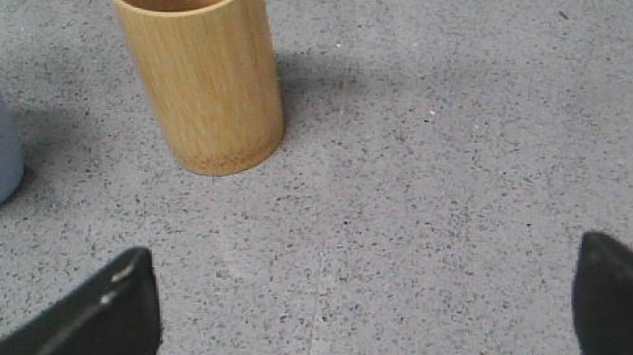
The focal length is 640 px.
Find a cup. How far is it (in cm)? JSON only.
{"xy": [201, 47], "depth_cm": 32.8}
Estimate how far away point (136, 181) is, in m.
0.407
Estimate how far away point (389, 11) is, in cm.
52.6
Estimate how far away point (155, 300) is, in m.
0.109
